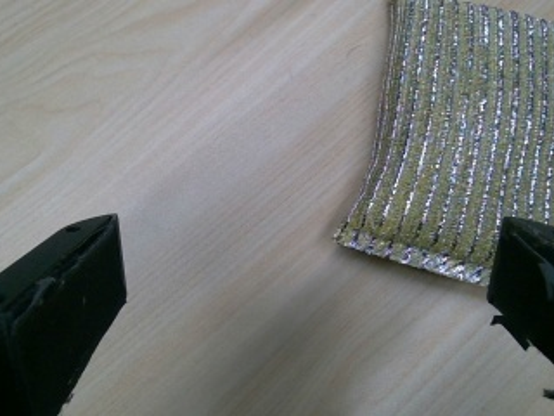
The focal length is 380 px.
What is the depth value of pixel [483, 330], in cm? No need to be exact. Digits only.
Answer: 14
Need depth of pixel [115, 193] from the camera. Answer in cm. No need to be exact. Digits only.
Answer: 16
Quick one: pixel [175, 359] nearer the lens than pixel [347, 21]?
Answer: yes
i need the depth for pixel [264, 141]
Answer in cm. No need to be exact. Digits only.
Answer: 16
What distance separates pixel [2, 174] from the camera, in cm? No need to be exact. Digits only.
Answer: 16
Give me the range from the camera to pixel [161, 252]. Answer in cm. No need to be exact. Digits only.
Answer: 15
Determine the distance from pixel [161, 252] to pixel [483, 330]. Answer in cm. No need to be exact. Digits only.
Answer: 13
